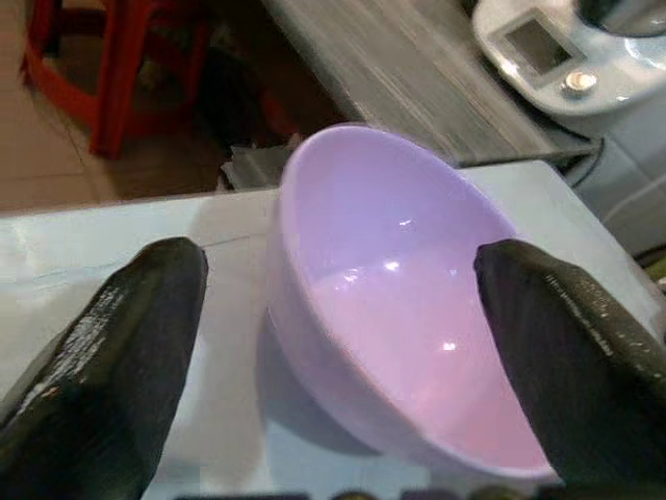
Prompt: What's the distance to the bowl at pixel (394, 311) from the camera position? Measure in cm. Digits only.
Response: 20.7

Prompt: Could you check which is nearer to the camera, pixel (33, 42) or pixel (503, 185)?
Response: pixel (503, 185)

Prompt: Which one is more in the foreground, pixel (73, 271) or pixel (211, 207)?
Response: pixel (73, 271)

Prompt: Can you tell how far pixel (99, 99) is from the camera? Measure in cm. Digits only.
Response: 92.5

